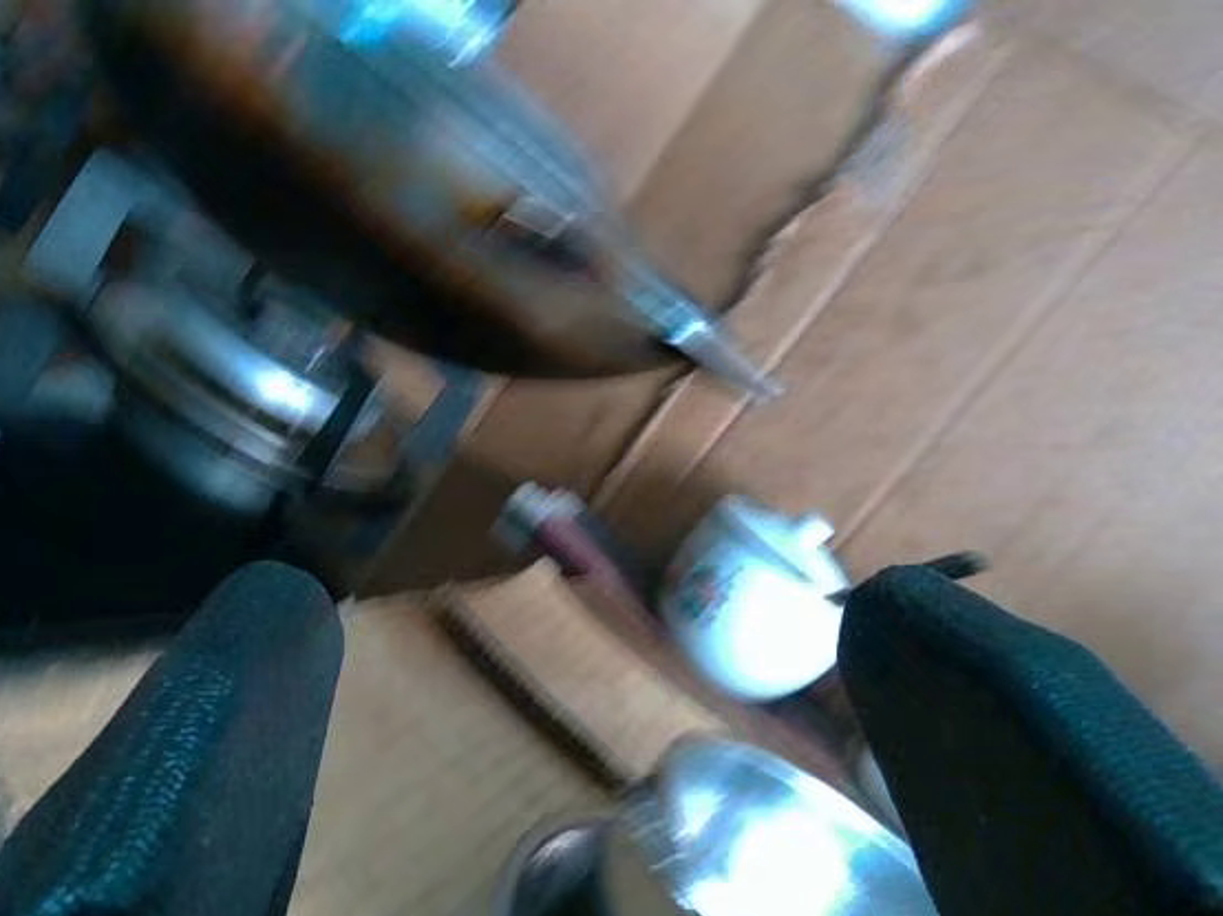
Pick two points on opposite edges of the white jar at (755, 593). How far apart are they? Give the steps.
True size ≈ 11.7 cm
Edge pixels: (730, 696), (776, 510)
Apparent size = sqrt((776 - 730)^2 + (696 - 510)^2) = 192 px
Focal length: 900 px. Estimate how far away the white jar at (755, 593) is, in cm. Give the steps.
Depth = focal length * true size / apparent size = 900 * 11.7 / 192 = 54.8 cm
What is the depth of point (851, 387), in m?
0.602
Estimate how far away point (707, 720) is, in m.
0.427
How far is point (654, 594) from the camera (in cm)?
58.6
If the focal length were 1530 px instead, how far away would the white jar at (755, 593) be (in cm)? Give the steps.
Depth = focal length * true size / apparent size = 1530 * 11.7 / 192 = 93.2 cm
